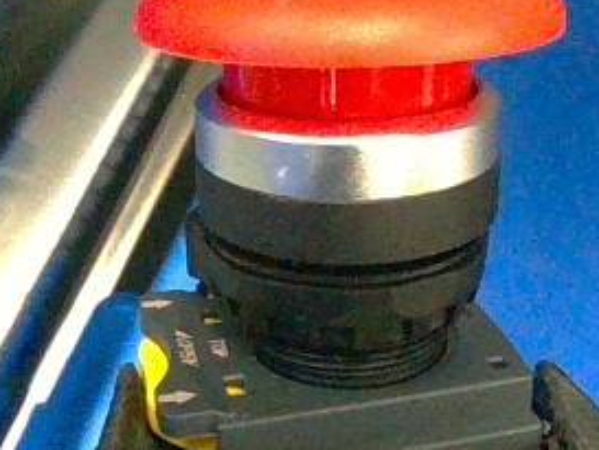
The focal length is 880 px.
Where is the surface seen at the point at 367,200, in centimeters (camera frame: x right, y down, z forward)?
(0.6, -0.2, 7.3)

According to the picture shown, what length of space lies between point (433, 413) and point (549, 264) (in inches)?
15.23

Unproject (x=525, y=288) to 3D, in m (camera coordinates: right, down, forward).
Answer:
(0.113, 0.032, 0.439)

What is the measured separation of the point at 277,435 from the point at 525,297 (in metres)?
0.377

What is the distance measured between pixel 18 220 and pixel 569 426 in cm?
28.4

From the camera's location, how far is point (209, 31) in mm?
71

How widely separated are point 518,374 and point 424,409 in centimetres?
1.0

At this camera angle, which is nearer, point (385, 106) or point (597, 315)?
point (385, 106)

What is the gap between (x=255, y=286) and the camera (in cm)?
7.9

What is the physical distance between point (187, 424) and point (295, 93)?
0.031 meters

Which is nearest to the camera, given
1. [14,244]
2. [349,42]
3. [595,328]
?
[349,42]

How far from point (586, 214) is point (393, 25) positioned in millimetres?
429

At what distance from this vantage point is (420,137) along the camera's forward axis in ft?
0.239

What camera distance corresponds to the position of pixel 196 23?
72 mm

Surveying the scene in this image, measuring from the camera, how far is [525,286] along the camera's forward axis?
439mm

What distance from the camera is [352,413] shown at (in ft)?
0.260

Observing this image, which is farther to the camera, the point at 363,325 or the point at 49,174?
the point at 49,174

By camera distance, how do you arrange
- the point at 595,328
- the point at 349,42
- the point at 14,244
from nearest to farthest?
the point at 349,42
the point at 14,244
the point at 595,328

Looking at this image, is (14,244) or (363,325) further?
(14,244)

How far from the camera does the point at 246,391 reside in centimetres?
8.1

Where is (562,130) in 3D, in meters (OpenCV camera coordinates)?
(0.148, -0.053, 0.491)

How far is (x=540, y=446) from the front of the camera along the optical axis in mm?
87

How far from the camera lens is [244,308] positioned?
0.082 metres
